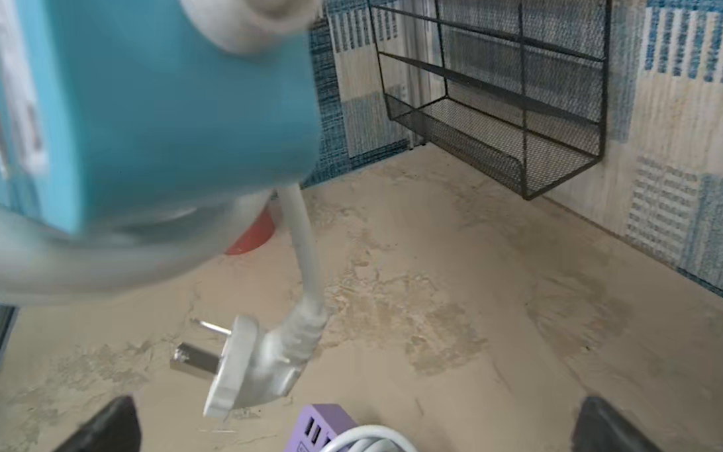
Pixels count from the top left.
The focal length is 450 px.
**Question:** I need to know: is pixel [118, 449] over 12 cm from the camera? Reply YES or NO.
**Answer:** NO

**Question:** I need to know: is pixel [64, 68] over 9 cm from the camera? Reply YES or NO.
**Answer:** NO

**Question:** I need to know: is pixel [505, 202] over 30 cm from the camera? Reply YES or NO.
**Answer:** YES

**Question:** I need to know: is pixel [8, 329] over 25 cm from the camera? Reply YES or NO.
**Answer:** YES

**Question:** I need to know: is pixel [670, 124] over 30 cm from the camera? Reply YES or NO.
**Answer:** YES

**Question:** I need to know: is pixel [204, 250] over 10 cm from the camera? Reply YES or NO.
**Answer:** NO

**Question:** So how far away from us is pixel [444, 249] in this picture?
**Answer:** 58.4 cm

